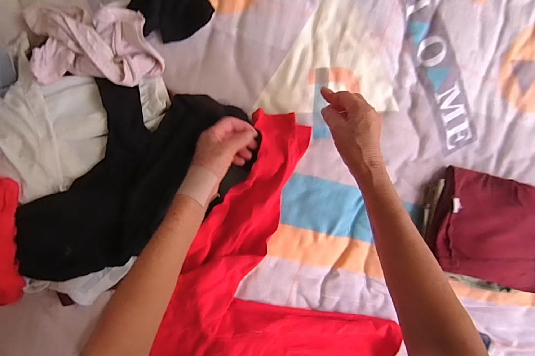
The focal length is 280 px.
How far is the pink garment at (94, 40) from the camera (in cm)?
39.9
